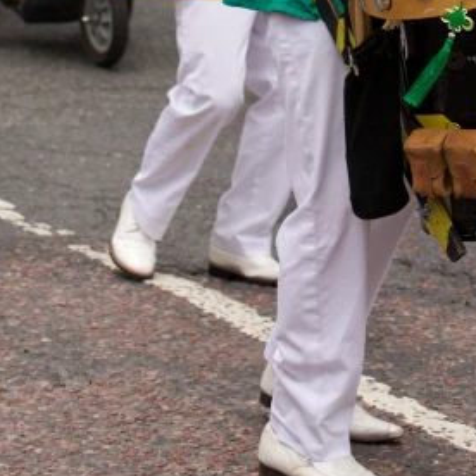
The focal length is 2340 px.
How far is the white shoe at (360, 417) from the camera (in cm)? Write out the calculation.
Edge pixels: (259, 380), (397, 442)
True size across the view ≈ 32.8 cm
Size in pixels = √((397 - 259)² + (442 - 380)²) = 151 px
Distance = focal length · true size / size in pixels = 2340 · 32.8 / 151 = 508.3 cm
